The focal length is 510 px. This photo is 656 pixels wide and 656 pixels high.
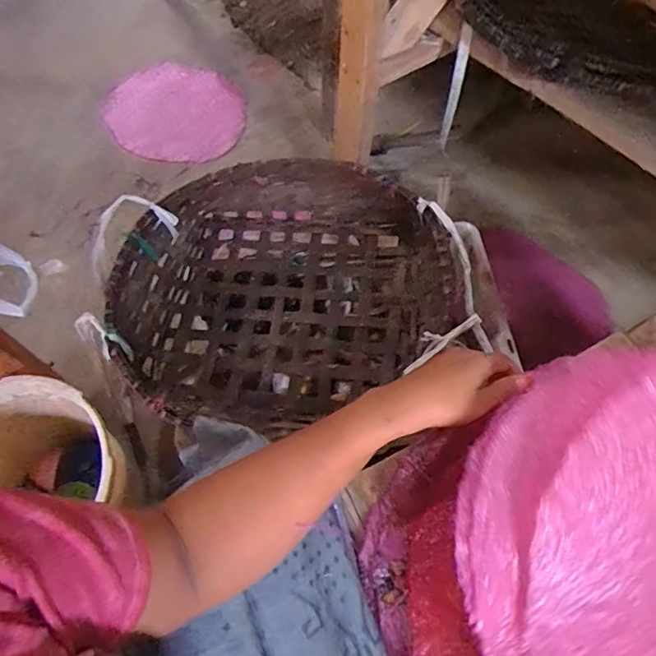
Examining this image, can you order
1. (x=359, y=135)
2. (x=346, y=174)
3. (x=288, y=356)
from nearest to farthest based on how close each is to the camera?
(x=288, y=356) → (x=346, y=174) → (x=359, y=135)

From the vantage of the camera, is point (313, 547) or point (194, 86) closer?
point (313, 547)

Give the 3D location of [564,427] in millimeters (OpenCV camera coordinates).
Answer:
(173, 73, 377)

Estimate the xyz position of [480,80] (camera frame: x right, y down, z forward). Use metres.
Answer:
(0.328, -0.533, 1.105)

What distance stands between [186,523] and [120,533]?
7.5 cm

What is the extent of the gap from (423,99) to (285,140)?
13.33 inches

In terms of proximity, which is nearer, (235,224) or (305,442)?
(305,442)

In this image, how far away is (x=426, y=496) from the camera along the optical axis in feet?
1.545

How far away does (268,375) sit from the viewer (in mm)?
701

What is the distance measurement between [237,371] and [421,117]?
85.4 centimetres

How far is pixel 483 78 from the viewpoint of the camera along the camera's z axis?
1.103 m

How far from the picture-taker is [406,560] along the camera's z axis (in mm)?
456

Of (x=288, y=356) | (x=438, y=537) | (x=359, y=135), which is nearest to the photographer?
(x=438, y=537)

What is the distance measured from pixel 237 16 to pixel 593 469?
1.591m

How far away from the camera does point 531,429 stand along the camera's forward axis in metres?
0.390

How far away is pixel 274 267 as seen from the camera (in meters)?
0.808

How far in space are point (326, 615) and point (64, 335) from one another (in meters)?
0.778

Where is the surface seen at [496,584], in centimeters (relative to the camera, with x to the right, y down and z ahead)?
(11.7, 17.8, 35.7)

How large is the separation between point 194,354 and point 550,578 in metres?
0.514

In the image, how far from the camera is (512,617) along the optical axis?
35.1 centimetres

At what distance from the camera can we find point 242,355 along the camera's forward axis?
72.5 centimetres

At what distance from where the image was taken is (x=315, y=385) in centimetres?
69.9

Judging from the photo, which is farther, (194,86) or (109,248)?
(194,86)
